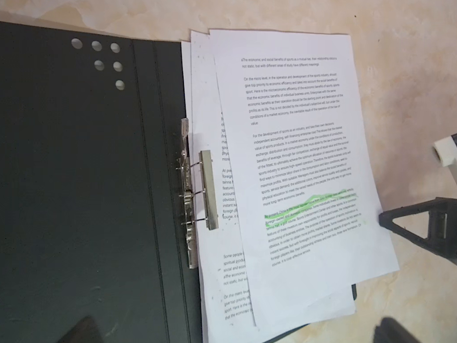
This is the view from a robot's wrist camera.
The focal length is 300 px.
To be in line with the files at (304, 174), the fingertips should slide 0.087 metres to the right.
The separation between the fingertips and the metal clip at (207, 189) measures 0.185 metres.
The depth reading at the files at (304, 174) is 0.361 metres.
